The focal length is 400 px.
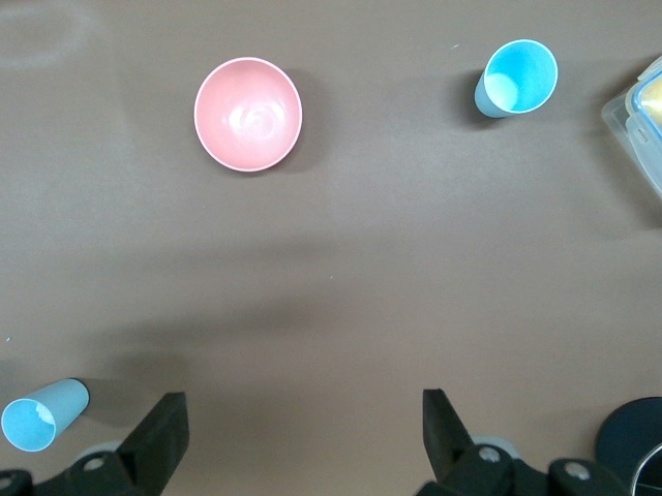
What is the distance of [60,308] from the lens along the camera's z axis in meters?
0.593

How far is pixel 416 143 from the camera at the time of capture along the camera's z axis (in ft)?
1.688

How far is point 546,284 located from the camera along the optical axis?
52.6 centimetres

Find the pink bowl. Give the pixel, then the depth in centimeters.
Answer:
(248, 112), 51.3 centimeters

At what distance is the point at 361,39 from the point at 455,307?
0.369 metres

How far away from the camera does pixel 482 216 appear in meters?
0.521

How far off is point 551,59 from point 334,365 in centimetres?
45.9

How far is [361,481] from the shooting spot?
1.944 feet

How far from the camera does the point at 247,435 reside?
0.597 m

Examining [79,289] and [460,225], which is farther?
[79,289]

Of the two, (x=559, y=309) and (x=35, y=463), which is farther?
(x=35, y=463)

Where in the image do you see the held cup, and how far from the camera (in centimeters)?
(43, 414), 57.2 centimeters

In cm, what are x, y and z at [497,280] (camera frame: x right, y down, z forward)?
(21.8, 4.1, 53.1)

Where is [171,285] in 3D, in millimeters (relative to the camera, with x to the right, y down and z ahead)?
(-233, 52, 573)

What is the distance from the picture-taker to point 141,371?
598 mm

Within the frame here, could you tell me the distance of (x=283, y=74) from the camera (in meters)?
0.471

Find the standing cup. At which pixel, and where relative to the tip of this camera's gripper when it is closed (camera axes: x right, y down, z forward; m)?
(515, 79), offset (0.233, -0.268, 0.321)

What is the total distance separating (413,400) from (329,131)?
389 mm

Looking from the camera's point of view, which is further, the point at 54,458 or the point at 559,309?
the point at 54,458

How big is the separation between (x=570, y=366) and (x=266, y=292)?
0.429m
